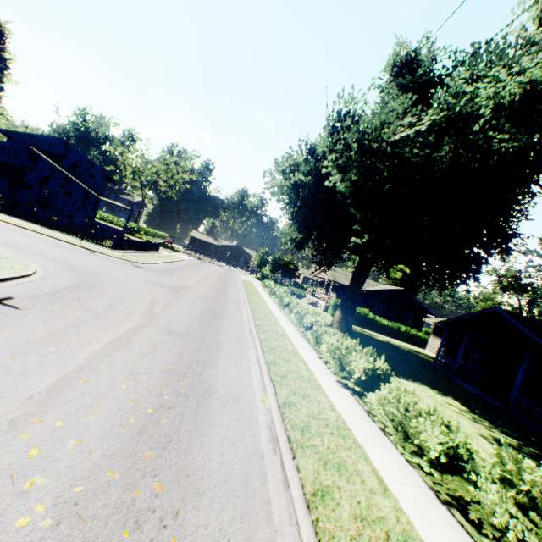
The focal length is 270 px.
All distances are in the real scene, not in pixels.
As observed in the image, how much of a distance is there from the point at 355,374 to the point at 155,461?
24.3 ft

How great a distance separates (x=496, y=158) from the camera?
14.8 m

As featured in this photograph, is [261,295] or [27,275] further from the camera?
[261,295]

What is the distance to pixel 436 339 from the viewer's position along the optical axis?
31.5 meters

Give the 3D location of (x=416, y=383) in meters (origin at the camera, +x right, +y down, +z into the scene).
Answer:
(7.91, 6.11, 14.77)

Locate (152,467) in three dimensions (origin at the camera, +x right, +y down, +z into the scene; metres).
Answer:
(-1.71, 2.84, 3.90)

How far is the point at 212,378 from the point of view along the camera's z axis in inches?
284

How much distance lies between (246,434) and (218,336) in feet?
18.7

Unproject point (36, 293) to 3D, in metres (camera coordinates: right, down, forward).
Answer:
(-7.55, 0.72, 8.73)

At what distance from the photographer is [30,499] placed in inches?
117

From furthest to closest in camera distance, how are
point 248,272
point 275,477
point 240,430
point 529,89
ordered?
point 248,272, point 529,89, point 240,430, point 275,477

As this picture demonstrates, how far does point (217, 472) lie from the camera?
4.24 meters

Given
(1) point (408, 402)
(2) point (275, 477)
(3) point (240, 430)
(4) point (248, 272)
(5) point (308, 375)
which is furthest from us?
(4) point (248, 272)

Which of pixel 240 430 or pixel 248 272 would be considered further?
pixel 248 272

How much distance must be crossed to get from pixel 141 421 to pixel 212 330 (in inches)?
259

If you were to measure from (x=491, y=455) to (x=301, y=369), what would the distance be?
5566mm

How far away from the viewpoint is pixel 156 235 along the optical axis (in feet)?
260

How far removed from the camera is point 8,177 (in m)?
26.5

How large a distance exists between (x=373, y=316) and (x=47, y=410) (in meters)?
35.9

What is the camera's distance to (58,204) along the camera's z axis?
93.7ft

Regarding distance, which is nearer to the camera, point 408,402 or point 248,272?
point 408,402

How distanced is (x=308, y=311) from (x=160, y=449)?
1523cm

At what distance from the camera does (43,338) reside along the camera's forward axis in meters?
6.23
